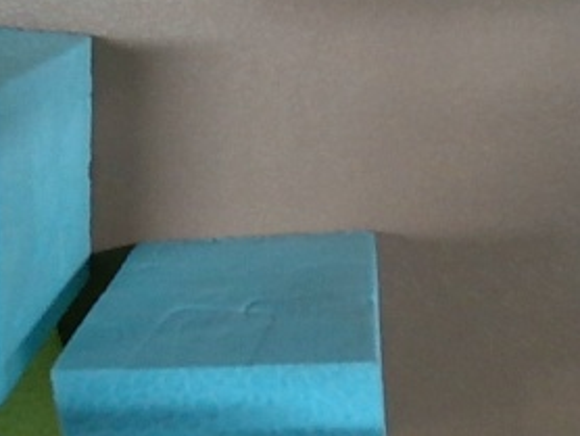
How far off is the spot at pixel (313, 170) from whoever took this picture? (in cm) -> 19.3
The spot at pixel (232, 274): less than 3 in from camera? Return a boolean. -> False
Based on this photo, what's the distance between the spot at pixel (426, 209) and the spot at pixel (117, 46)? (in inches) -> 3.2
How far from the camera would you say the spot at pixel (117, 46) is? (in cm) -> 18.5
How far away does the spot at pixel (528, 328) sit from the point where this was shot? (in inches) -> 8.0
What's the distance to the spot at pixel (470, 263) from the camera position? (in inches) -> 7.8
